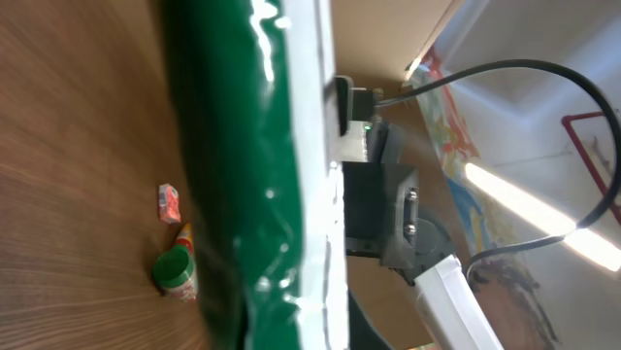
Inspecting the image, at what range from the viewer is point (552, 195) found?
8.184ft

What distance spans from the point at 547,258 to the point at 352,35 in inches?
91.74

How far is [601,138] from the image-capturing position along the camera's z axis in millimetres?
2136

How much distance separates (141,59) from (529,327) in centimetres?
260.4

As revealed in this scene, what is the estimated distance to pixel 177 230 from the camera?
745mm

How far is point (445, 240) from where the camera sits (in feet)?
0.998

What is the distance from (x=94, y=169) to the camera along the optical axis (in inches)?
17.06

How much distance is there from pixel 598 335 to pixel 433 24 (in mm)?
2437

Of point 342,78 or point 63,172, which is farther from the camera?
point 63,172

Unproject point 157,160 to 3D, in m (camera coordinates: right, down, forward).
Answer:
(-0.341, -0.034, 0.694)

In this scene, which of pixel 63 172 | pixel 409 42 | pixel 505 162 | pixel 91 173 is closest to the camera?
pixel 63 172

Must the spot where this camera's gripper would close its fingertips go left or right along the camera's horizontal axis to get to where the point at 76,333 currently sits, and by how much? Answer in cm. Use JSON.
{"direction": "left", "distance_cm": 25.9}

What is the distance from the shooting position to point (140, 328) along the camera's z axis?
48.8cm

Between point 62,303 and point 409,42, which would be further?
point 409,42

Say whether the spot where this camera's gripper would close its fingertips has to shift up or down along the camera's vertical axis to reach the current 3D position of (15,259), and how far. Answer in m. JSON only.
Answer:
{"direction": "down", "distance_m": 0.041}

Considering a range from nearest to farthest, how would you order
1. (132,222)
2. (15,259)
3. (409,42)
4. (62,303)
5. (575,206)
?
(15,259) → (62,303) → (132,222) → (409,42) → (575,206)

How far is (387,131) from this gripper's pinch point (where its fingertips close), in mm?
240

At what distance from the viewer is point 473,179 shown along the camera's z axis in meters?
2.409

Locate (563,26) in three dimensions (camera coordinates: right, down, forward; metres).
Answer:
(1.736, -1.030, 2.149)

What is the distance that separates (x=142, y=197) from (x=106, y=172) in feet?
0.408

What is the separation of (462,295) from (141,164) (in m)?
0.575

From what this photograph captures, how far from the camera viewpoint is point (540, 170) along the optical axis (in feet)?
8.535

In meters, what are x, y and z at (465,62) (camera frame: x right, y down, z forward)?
(1.350, -0.997, 2.749)

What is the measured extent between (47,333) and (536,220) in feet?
8.203

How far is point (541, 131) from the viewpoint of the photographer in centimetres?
262.6

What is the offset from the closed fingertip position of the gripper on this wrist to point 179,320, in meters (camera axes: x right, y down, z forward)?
(-0.279, 0.271, 0.568)
